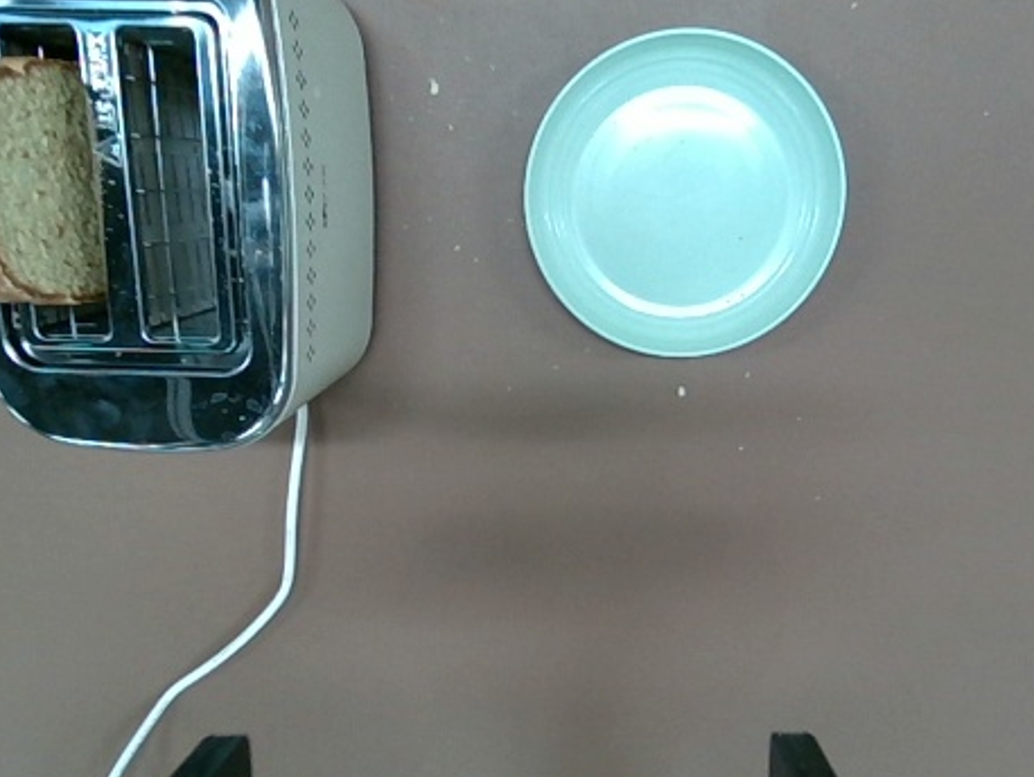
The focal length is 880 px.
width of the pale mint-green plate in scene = 0.200 m.
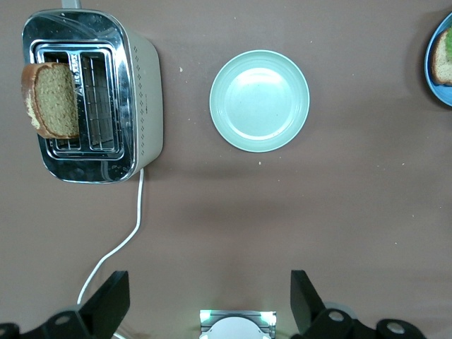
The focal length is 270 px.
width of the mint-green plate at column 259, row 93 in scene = 0.198 m.
